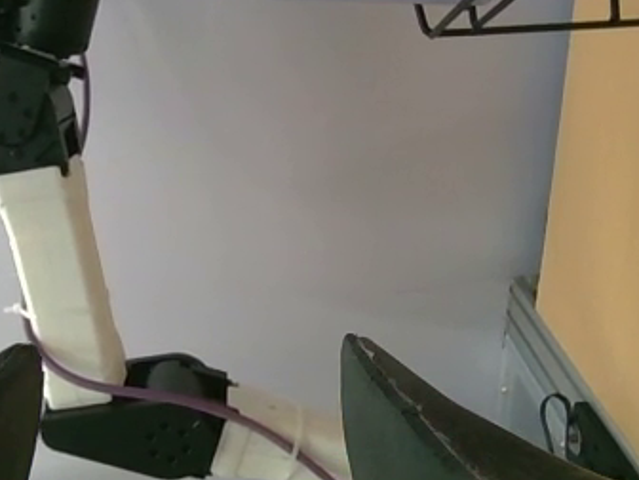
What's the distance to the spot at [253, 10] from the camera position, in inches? ~27.2 inches
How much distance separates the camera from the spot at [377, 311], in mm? ~861 millimetres
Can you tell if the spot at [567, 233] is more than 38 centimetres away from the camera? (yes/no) yes
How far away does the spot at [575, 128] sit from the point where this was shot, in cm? ~69.2 centimetres
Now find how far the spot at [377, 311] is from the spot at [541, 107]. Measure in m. ~0.274 metres
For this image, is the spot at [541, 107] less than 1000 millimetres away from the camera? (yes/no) yes
